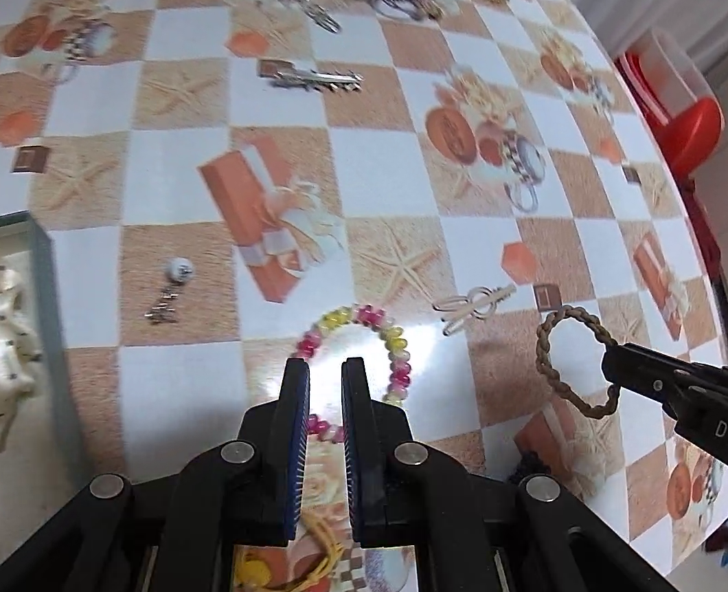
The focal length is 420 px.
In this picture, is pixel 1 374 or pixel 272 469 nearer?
pixel 272 469

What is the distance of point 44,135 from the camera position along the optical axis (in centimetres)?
19.4

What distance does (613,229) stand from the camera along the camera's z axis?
321mm

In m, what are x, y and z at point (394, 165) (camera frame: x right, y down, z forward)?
(0.021, -0.084, 0.265)

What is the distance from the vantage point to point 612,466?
10.01 inches

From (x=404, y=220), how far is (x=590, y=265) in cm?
16.1

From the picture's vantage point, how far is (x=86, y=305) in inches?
7.21

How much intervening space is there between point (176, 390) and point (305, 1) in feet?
1.042

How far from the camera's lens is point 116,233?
0.198 m

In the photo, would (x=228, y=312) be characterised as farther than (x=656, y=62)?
No

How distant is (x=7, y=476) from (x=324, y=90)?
0.306m

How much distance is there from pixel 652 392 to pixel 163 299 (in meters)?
0.244

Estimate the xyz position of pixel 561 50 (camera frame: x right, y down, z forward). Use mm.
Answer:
(237, -276, 393)

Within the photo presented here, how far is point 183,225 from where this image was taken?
8.33 inches

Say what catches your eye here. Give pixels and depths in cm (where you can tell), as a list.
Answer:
- beige hair clip (473, 304): 25.3 cm
- pearl earring (171, 290): 20.0 cm
- silver clip (315, 77): 26.3 cm
- yellow band (281, 569)
- white jewelry tray (40, 273): 15.3 cm
- red stool (695, 135)

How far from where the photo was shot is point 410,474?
76 millimetres

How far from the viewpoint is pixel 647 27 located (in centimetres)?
82.5

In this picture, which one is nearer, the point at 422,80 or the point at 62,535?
the point at 62,535
